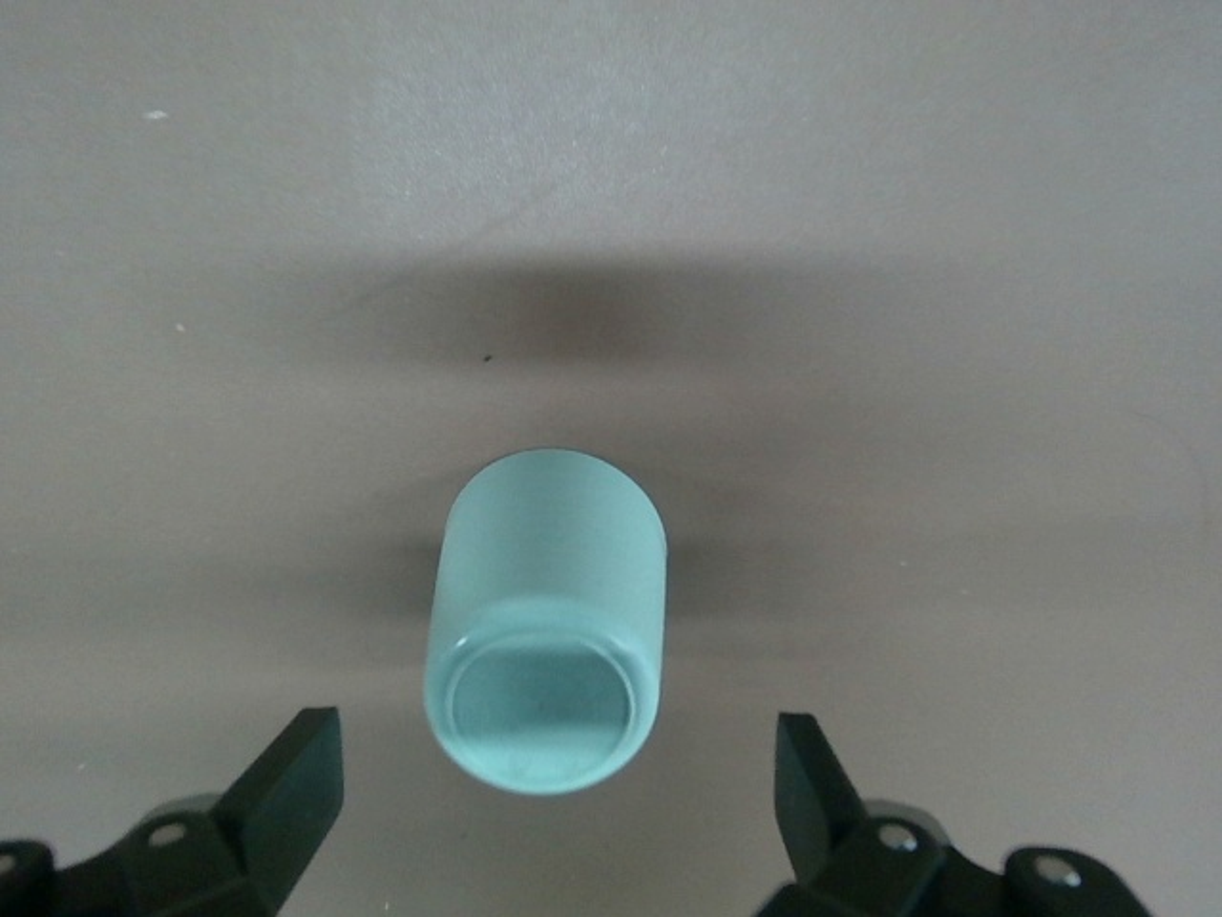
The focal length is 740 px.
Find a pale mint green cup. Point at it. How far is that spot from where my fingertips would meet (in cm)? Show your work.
Where the fingertips would meet: pixel (567, 730), depth ≈ 16.4 cm
Pale mint green cup: pixel (548, 600), depth ≈ 17.1 cm
Ahead = object depth - fingertip depth = 17.1 - 16.4 = 0.7 cm
Right of the fingertips ≈ -0.5 cm
Down from the fingertips ≈ -2.8 cm
Straight-line distance = √(ahead² + right² + down²) = √(0.7² + (-0.5)² + (-2.8)²) = 2.9 cm
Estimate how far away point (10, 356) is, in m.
0.224
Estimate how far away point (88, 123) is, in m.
0.203
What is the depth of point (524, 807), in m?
0.287
